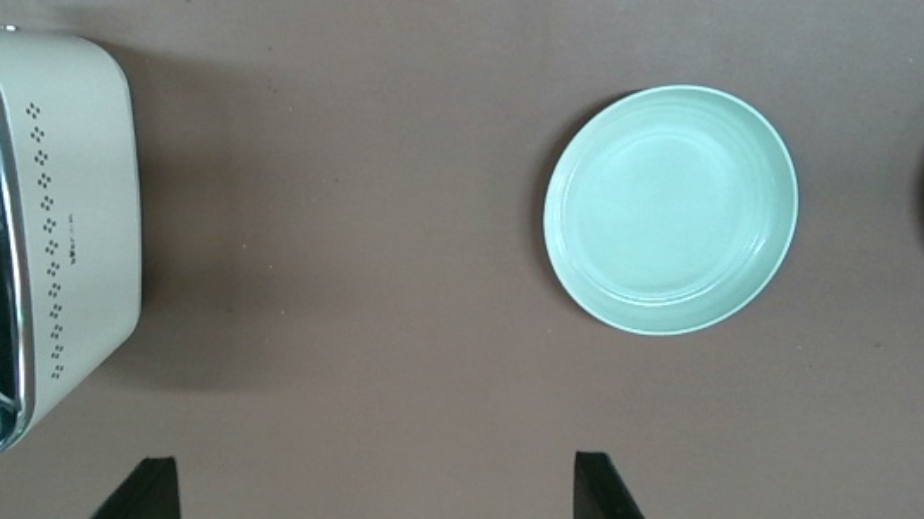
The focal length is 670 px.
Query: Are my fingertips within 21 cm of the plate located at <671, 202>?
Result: nope
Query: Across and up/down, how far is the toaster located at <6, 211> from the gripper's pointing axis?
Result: The gripper should go 21 cm left and 5 cm up.
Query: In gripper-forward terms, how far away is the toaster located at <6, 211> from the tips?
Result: 19 cm from the fingertips.
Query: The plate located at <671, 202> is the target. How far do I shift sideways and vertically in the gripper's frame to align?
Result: The alignment correction needed for the plate located at <671, 202> in the end effector's frame is 21 cm right and 4 cm up.
